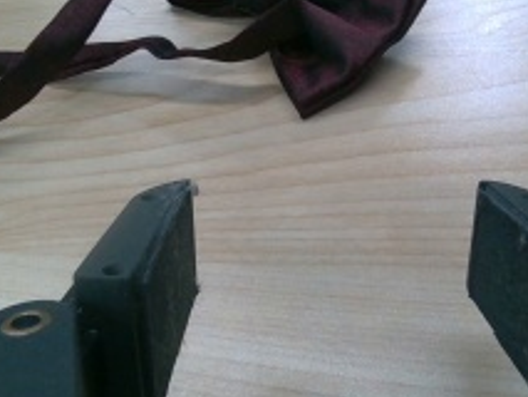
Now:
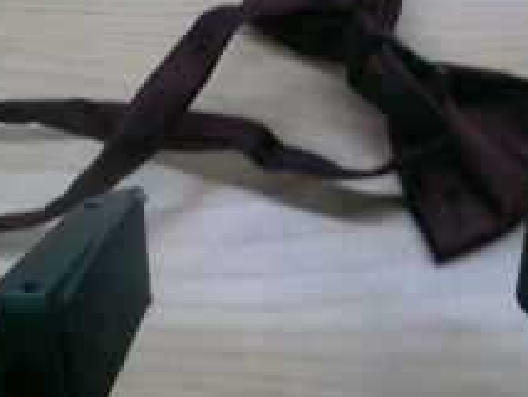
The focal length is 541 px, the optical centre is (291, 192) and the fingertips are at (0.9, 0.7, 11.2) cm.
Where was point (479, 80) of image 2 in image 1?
out of view
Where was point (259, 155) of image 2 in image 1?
[157, 50]
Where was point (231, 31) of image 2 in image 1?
out of view
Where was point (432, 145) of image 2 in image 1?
[295, 33]
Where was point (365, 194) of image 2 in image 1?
[248, 87]
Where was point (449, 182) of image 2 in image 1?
[311, 61]
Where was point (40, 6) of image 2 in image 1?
[23, 18]
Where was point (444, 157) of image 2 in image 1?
[305, 42]
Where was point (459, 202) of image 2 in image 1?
[316, 70]
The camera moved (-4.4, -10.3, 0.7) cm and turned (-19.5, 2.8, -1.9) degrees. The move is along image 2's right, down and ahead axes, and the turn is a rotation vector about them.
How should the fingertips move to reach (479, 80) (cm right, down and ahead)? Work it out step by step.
Same point in image 1: out of view, so can't triangulate
Depth ≈ 15.5 cm
Right of the camera = (x - centre x) * depth / focal length = (479 - 291) * 15.5 / 541 = 5.4 cm
Down from the camera = (y - centre y) * depth / focal length = (80 - 192) * 15.5 / 541 = -3.2 cm
Offset = (right, down, depth) - fingertips = (5.4, -3.2, 15.5) - (0.9, 0.7, 11.2) = (4.5, -3.9, 4.3) cm
Is that point where the fingertips would close? no
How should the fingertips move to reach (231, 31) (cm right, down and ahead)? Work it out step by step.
Same point in image 1: out of view, so can't triangulate
Depth ≈ 14.6 cm
Right of the camera = (x - centre x) * depth / focal length = (231 - 291) * 14.6 / 541 = -1.6 cm
Down from the camera = (y - centre y) * depth / focal length = (31 - 192) * 14.6 / 541 = -4.3 cm
Offset = (right, down, depth) - fingertips = (-1.6, -4.3, 14.6) - (0.9, 0.7, 11.2) = (-2.5, -5.0, 3.4) cm
Is that point where the fingertips would close? no
